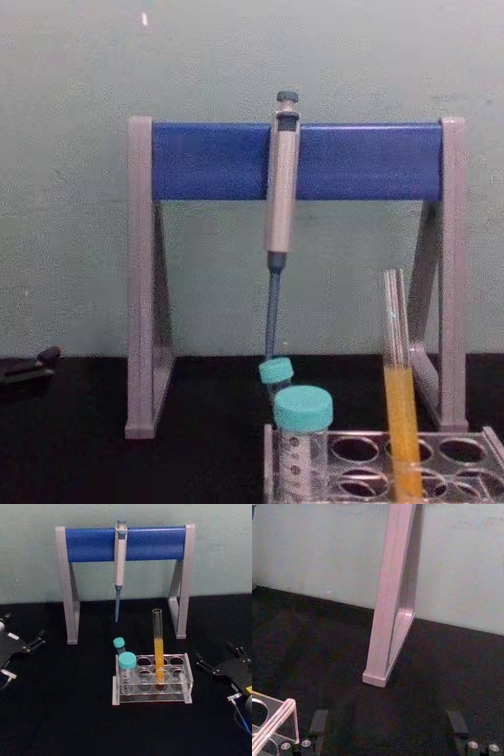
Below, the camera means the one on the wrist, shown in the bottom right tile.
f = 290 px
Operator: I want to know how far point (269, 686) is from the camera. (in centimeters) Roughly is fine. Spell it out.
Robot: thirty centimetres
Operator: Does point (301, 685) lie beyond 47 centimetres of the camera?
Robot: no
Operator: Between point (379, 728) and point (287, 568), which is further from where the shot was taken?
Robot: point (287, 568)
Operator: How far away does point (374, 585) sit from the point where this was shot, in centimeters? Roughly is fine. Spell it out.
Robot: forty-six centimetres
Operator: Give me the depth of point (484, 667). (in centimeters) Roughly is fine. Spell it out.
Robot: thirty-six centimetres
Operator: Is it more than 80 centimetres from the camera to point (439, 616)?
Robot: no
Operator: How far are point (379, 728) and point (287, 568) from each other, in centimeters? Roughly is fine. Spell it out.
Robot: thirty-three centimetres
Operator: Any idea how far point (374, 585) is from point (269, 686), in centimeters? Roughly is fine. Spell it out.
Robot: twenty-three centimetres
